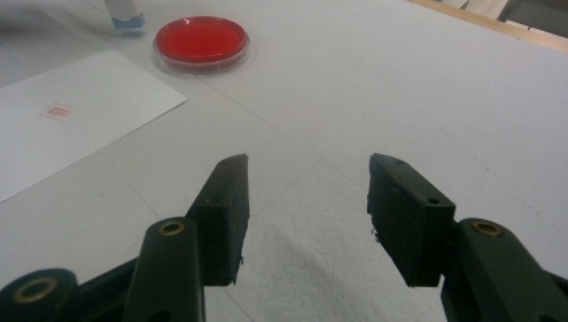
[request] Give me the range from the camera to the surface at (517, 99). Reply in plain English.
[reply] The surface at (517, 99) sits 238 millimeters from the camera.
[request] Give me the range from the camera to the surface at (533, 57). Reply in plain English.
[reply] The surface at (533, 57) sits 288 millimeters from the camera.
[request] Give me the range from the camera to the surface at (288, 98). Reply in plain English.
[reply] The surface at (288, 98) sits 221 millimeters from the camera.
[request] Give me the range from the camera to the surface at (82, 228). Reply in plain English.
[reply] The surface at (82, 228) sits 143 millimeters from the camera.
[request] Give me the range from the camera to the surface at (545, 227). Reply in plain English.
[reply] The surface at (545, 227) sits 158 millimeters from the camera.
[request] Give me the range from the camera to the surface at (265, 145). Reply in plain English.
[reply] The surface at (265, 145) sits 188 millimeters from the camera.
